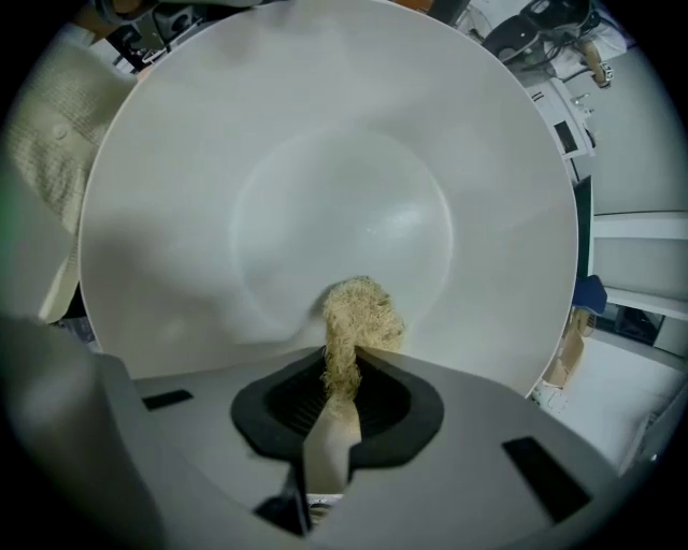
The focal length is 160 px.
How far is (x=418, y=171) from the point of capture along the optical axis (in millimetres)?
149

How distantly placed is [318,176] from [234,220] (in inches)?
3.19

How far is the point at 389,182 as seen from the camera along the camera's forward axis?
0.474ft

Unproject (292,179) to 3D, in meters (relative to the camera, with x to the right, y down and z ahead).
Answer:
(-0.045, -0.078, 0.128)

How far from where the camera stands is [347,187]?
0.139 metres

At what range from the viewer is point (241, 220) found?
4.56 inches

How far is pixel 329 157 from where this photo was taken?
0.133 m

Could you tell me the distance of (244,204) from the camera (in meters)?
0.116

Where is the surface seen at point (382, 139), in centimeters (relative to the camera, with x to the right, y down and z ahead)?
(4.0, -13.6, 14.0)

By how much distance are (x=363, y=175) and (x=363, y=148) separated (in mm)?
31

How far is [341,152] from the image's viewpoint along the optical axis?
0.442 feet

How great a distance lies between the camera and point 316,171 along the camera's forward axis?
0.434ft
